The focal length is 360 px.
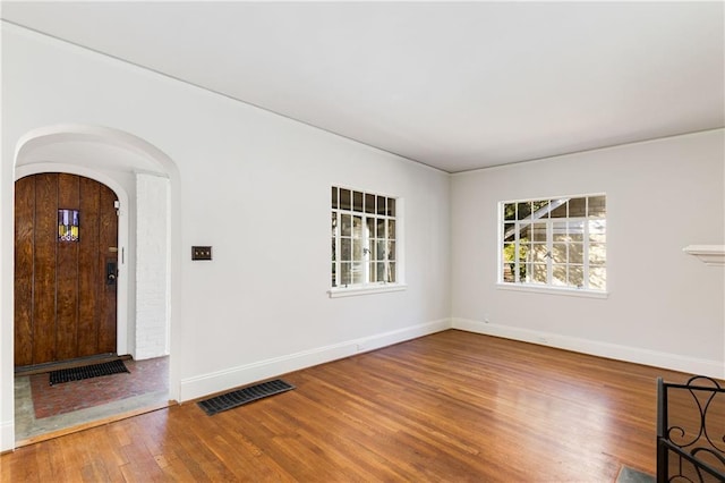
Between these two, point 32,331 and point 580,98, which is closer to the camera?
point 580,98

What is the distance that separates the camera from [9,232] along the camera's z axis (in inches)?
95.6

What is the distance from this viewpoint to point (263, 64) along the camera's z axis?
9.43 feet

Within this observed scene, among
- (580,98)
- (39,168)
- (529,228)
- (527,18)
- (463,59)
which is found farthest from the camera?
(529,228)

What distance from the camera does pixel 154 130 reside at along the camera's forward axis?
306 cm

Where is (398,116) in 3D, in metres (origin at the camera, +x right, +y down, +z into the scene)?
(0.38, -1.33, 3.88)

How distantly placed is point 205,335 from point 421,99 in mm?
2982

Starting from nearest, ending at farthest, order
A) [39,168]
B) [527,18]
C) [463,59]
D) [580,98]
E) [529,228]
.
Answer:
1. [527,18]
2. [463,59]
3. [580,98]
4. [39,168]
5. [529,228]

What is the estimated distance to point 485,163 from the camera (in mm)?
5844

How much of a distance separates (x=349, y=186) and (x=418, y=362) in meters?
2.37

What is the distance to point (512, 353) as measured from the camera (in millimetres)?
4871

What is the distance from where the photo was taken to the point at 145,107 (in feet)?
9.87

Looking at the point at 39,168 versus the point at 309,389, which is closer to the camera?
the point at 309,389

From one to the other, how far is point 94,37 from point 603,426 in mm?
4756

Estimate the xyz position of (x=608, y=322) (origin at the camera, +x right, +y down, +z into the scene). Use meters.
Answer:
(3.24, 1.07, 4.79)

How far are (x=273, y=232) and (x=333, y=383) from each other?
5.50 feet

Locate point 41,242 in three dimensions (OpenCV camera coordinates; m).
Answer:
(-3.82, 0.01, 4.33)

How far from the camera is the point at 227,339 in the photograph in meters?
3.50

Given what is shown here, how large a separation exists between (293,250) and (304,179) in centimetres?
82

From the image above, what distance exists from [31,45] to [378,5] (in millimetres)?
2399

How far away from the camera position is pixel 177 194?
326 centimetres

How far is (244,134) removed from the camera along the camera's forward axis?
11.9 ft
